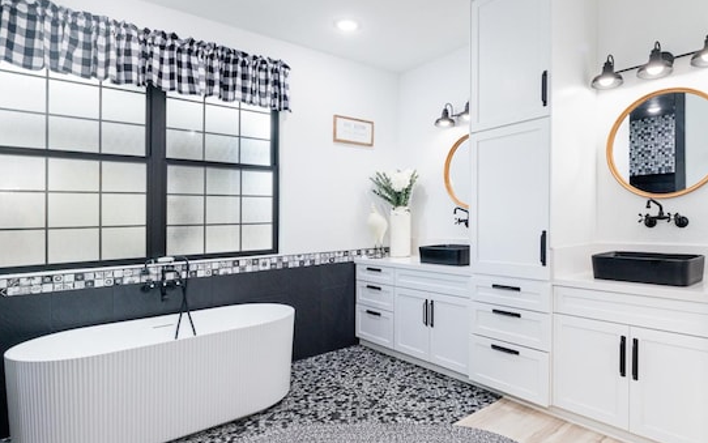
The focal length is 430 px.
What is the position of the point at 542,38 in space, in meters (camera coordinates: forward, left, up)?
(2.66, -1.16, 1.12)

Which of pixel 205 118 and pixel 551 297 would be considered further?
pixel 205 118

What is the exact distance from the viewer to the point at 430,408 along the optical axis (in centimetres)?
278

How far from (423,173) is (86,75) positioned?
111 inches

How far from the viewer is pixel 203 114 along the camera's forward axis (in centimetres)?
352

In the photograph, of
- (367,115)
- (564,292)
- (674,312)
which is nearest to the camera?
(674,312)

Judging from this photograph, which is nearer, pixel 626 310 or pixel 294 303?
pixel 626 310

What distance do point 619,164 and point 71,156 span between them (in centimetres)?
361

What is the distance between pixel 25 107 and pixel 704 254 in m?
4.20

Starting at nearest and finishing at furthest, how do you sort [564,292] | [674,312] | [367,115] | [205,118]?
1. [674,312]
2. [564,292]
3. [205,118]
4. [367,115]

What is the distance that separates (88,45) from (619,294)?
11.6ft

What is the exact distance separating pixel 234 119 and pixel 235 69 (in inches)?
15.7

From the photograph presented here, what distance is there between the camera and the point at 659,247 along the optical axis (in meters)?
2.64

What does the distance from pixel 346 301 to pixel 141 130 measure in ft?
7.33

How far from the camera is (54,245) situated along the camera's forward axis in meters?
2.89

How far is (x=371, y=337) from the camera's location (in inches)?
158

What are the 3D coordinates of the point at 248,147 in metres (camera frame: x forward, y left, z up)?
(3.75, 0.88, 0.63)

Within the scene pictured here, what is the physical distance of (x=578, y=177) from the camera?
2800 millimetres

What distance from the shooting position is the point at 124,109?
3157mm

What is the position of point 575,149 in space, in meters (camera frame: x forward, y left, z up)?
(2.78, -1.44, 0.47)

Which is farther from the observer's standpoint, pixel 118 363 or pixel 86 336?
pixel 86 336

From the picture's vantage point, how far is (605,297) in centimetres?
237

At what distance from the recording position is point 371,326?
402cm
